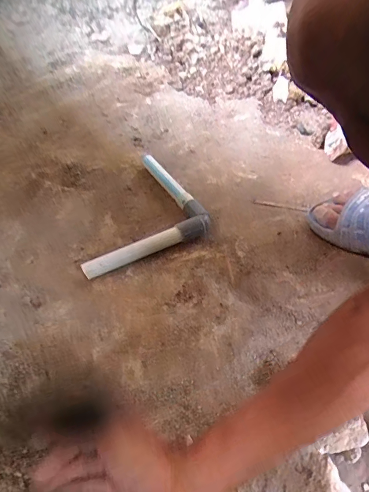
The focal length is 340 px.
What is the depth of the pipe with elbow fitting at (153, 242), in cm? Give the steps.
Opposite edges: (155, 159), (87, 279)
Real size ≈ 25.0 cm
Apparent size = √((155 - 87)² + (279 - 159)²) = 138 px
Depth = focal length × real size / apparent size = 340 × 25.0 / 138 = 61.6 cm
